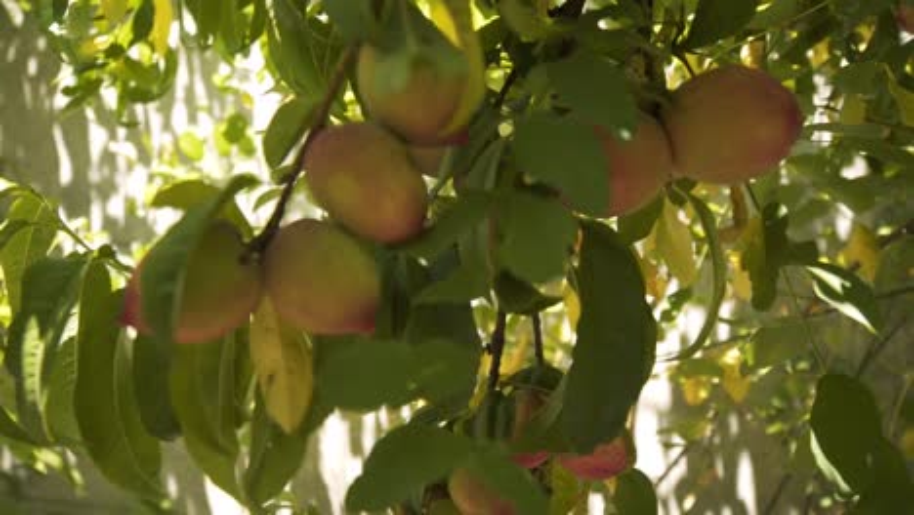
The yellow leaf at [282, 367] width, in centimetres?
About 2.7 cm, judging by the image.

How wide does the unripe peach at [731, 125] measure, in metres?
Around 0.056 m across.

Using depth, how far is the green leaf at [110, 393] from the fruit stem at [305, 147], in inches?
Roughly 8.0 in in a straight line.

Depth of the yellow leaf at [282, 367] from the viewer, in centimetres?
Close to 93.0 cm.

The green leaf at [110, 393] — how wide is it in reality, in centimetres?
The green leaf at [110, 393]: about 2.9 cm.

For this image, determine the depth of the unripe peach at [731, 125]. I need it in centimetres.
96.2 cm or so.

